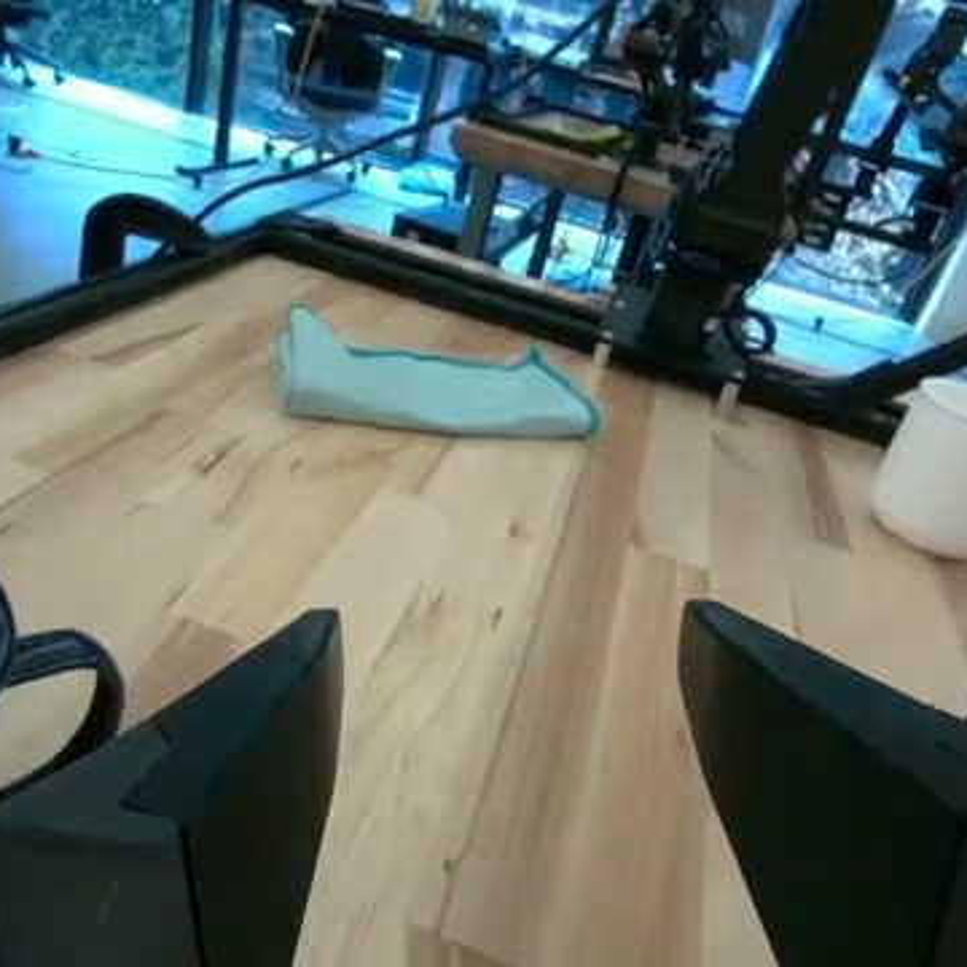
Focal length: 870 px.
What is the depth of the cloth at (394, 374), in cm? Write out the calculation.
Real size ≈ 21.0 cm
Edge pixels: (278, 358), (594, 403)
Apparent size = √((594 - 278)² + (403 - 358)²) = 319 px
Depth = focal length · real size / apparent size = 870 · 21.0 / 319 = 57.3 cm
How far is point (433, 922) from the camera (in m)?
0.249
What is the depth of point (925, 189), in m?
1.823
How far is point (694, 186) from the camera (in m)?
0.660
